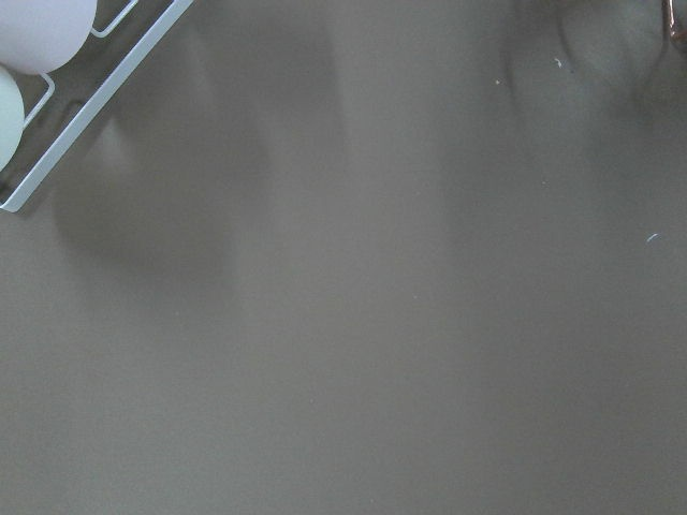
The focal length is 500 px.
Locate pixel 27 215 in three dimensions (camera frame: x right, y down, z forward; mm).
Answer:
(-207, -30, 325)

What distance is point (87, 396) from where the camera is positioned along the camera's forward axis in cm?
31.3

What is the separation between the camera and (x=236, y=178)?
33.2 centimetres

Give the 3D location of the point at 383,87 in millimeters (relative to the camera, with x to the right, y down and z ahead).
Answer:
(27, -118, 342)

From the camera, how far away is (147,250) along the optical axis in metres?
0.325

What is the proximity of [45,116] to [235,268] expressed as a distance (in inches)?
6.42

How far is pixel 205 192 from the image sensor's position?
12.99 inches

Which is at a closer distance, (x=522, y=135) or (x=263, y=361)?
(x=263, y=361)

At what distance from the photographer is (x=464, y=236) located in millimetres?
332

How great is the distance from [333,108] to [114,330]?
0.204m

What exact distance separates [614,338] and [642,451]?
0.074 meters

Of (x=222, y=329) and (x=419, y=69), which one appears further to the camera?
(x=419, y=69)

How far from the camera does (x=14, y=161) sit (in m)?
0.327

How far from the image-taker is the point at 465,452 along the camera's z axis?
31.7 cm

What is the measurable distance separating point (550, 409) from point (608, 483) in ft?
0.193

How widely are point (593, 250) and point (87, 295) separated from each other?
0.333m

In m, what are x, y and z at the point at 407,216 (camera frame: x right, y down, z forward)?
(0.042, -0.029, 0.332)

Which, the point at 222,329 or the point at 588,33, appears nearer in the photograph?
the point at 222,329

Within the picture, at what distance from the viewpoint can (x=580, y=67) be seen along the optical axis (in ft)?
1.141

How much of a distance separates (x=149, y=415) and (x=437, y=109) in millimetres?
275

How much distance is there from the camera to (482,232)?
0.333 meters
